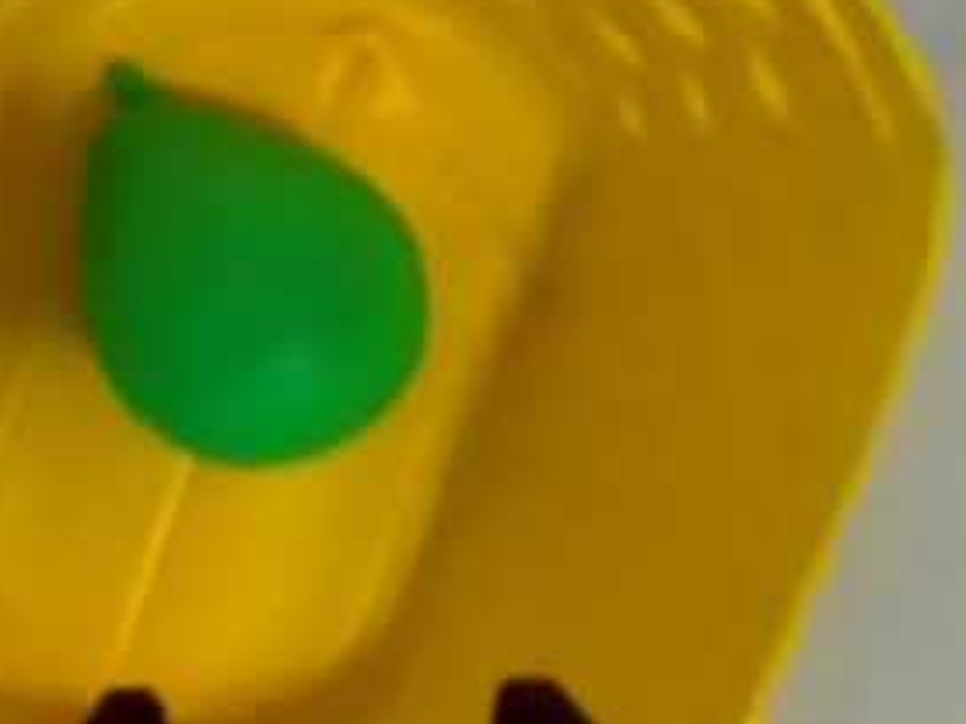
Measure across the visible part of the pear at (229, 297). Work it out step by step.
True size ≈ 6.3 cm
Edge pixels: (170, 438), (297, 138)
Size in the image = √((297 − 170)² + (438 − 138)²) = 326 px
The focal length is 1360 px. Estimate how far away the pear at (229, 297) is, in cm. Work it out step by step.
Distance = focal length × true size ÷ size in the image = 1360 × 6.3 ÷ 326 = 26.3 cm
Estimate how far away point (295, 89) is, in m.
0.290
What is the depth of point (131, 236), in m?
0.249
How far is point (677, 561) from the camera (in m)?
0.248
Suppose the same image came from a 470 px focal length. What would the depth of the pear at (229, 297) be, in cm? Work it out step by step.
Distance = focal length × true size ÷ size in the image = 470 × 6.3 ÷ 326 = 9.1 cm
